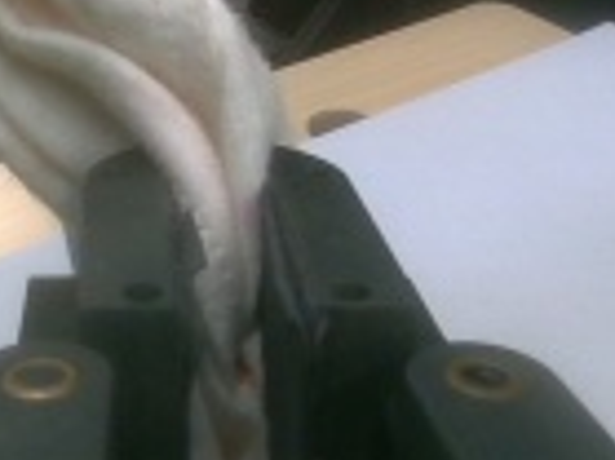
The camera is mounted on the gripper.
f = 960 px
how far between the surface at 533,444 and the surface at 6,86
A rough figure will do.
roughly 3in
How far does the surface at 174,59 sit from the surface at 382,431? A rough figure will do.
roughly 2in
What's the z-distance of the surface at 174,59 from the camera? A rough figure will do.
roughly 4in
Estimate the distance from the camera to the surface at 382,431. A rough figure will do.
roughly 3in
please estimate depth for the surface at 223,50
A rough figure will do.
roughly 4in
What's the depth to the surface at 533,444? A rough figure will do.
roughly 3in
